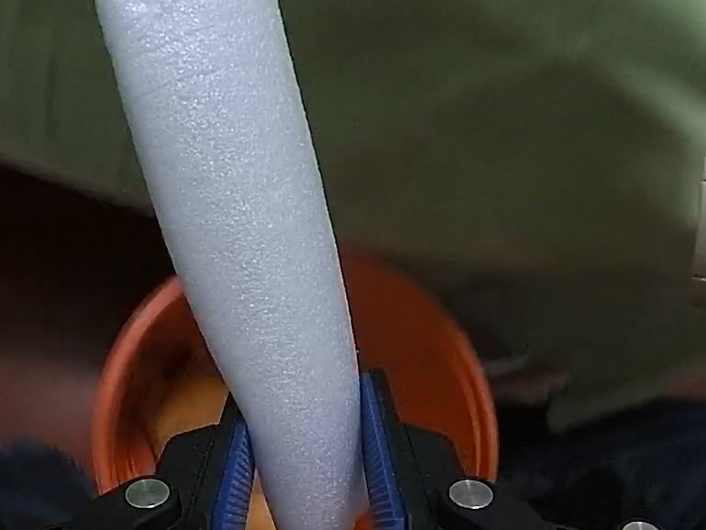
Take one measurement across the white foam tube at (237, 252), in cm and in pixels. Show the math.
True size ≈ 3.4 cm
Edge pixels: (176, 269), (331, 227)
Apparent size = √((331 - 176)² + (269 - 227)²) = 161 px
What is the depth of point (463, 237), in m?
0.31
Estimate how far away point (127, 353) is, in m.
0.28
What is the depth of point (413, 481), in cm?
8.0
